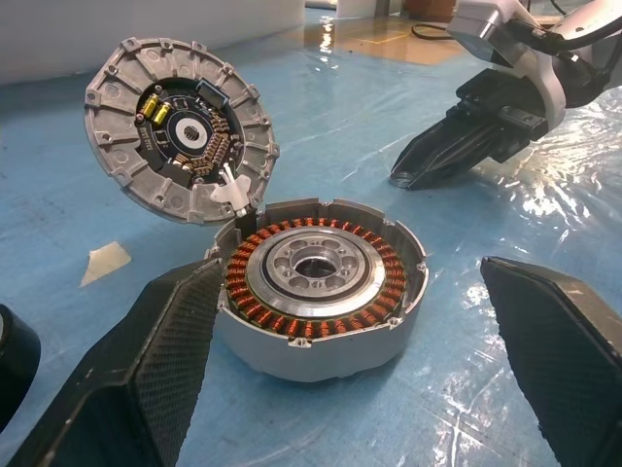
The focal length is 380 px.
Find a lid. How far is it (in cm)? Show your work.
Position in the image: (180, 130)
Opposite edges: (99, 72), (264, 192)
Apparent span = sqrt((264 - 99)^2 + (192 - 72)^2) = 204 px
Real span: about 8.6 cm
Distance = focal length * real span / apparent span = 380 * 8.6 / 204 = 16.0 cm
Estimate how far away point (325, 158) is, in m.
0.323
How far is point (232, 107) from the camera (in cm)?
19.1
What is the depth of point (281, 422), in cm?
14.3
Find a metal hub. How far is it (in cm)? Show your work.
Position in the image: (307, 271)
Opposite edges: (247, 272), (384, 272)
Apparent span = 384 - 247 = 137 px
Real span: about 5.7 cm
Distance = focal length * real span / apparent span = 380 * 5.7 / 137 = 15.8 cm
